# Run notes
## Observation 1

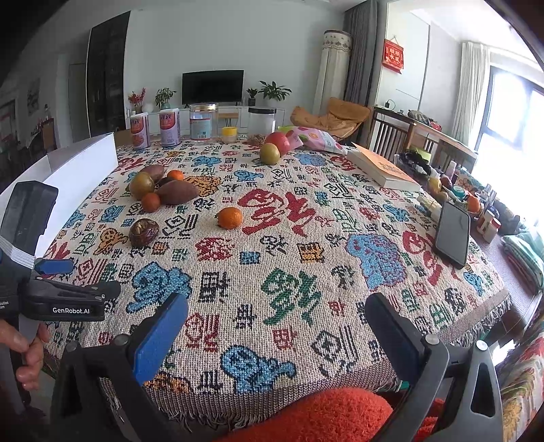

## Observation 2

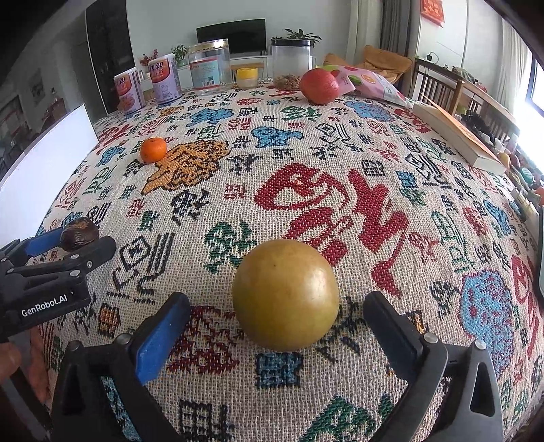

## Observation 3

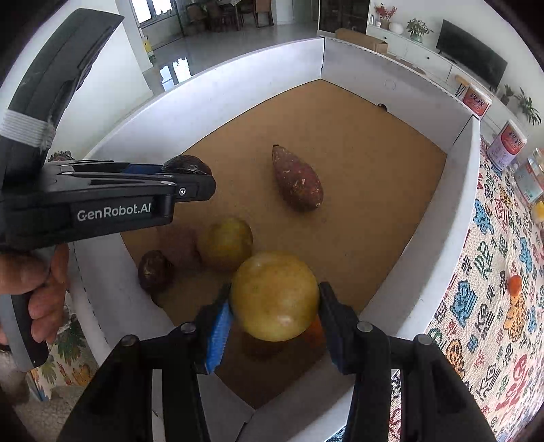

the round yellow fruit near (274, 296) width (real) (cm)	4.4
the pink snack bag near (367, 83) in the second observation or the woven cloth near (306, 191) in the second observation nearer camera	woven cloth
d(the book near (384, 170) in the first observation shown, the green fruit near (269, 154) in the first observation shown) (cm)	28.2
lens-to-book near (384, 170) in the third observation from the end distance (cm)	44.8
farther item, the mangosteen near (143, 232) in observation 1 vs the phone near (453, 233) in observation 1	phone
